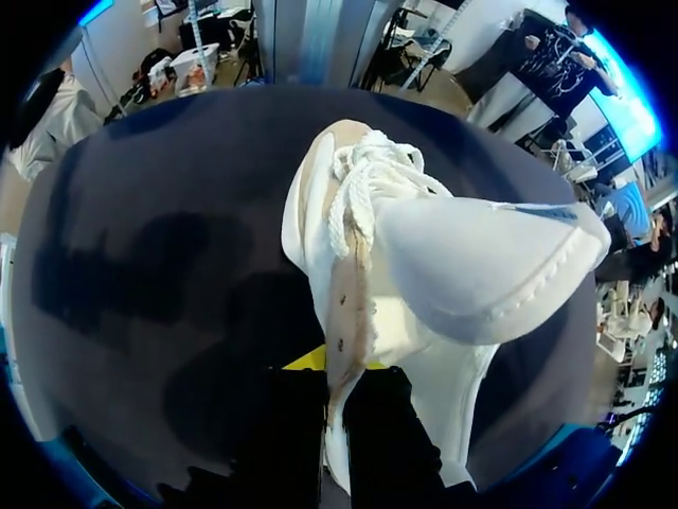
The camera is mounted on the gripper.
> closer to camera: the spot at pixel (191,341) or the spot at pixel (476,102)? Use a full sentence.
The nearer to the camera, of the spot at pixel (191,341) and the spot at pixel (476,102), is the spot at pixel (191,341).
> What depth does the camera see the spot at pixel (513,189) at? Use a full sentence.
From the viewpoint of this photo, the spot at pixel (513,189) is 26.9 centimeters away.
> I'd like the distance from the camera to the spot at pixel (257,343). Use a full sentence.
From the viewpoint of this photo, the spot at pixel (257,343) is 16.4 centimeters away.
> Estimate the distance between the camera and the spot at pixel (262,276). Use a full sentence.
From where the picture was taken, the spot at pixel (262,276) is about 17.8 centimeters away.
